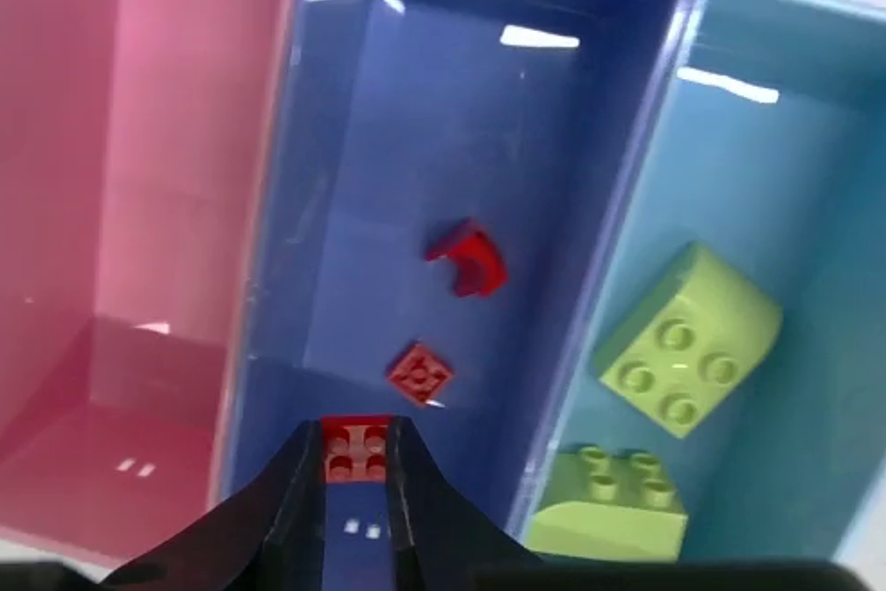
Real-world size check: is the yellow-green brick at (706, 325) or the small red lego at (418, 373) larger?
the yellow-green brick
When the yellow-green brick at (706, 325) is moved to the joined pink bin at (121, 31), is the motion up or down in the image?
up
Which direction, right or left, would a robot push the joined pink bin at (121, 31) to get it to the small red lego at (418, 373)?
right
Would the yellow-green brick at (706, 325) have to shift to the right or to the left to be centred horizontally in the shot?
left
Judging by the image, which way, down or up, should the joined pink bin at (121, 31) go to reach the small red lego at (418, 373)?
down
